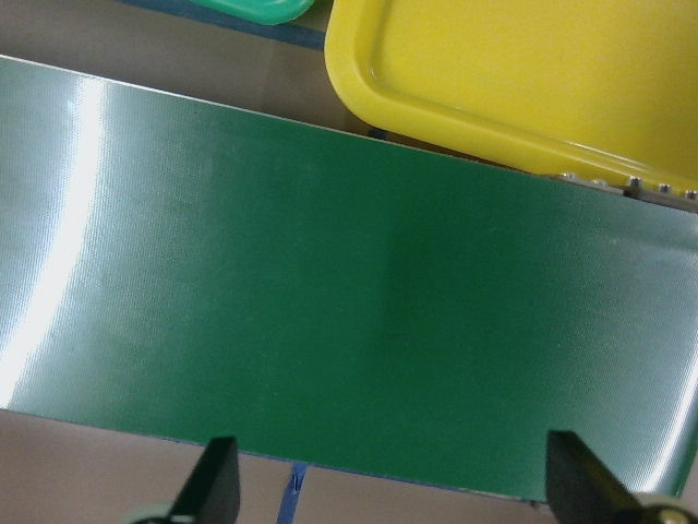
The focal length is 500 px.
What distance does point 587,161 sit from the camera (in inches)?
10.31

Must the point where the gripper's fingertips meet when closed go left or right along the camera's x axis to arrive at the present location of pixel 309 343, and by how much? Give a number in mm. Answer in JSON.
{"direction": "left", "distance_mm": 31}

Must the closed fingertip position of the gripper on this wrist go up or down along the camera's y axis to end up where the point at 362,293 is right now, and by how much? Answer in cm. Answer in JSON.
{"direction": "up", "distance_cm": 4.5}

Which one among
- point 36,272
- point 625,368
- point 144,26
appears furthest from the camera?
point 144,26

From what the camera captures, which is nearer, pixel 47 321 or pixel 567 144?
pixel 47 321

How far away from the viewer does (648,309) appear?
0.231 meters

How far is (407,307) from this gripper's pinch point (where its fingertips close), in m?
0.077

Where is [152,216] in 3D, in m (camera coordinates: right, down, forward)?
(-0.086, -0.018, 0.212)

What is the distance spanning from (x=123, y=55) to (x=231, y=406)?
19.1 cm

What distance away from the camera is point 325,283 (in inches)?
8.71

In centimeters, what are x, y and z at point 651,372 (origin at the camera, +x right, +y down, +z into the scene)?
(14.0, 5.4, 23.7)

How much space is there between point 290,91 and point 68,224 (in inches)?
5.13

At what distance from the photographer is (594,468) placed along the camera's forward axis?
0.121 m

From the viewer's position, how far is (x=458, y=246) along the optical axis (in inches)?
8.72

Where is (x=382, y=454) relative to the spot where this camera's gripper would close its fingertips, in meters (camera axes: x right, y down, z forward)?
(0.002, 0.032, 0.076)

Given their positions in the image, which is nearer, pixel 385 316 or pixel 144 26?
pixel 385 316

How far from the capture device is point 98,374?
0.223 metres

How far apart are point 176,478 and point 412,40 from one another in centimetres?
29.1

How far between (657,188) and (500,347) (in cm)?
10.4

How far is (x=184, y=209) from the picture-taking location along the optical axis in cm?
21.2

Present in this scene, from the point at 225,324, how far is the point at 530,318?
0.137 m

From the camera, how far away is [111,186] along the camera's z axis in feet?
0.687

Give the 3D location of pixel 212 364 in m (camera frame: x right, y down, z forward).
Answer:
(-0.064, 0.047, 0.224)

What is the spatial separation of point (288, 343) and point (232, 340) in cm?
2.4

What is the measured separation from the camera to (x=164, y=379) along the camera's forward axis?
0.224 meters

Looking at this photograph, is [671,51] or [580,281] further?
[671,51]

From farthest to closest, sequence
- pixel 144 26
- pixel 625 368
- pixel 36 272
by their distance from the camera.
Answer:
pixel 144 26 > pixel 625 368 > pixel 36 272
